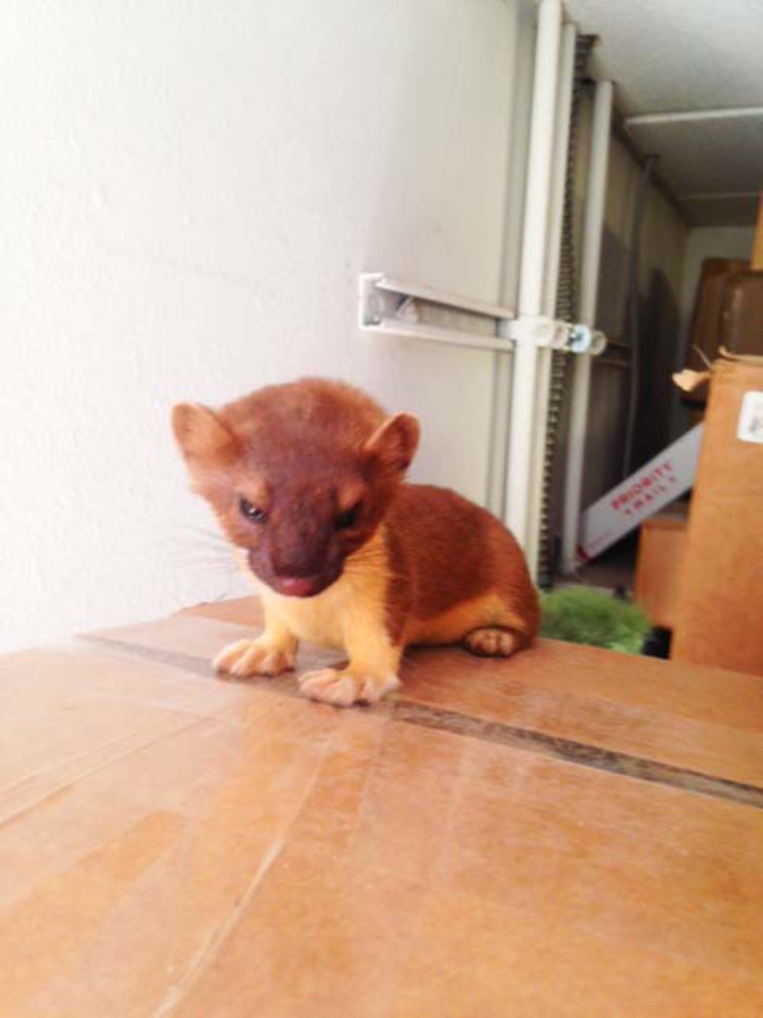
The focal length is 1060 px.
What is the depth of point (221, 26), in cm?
28.7
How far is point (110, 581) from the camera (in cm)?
28.0
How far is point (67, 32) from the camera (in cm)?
24.4
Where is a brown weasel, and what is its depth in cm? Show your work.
Location: (350, 538)
Edges: (182, 404), (506, 656)
Apparent span = √((506 - 182)² + (656 - 404)²) = 410 px
True span ≈ 8.5 cm
Distance = focal length · true span / apparent span = 1060 · 8.5 / 410 = 22.0 cm
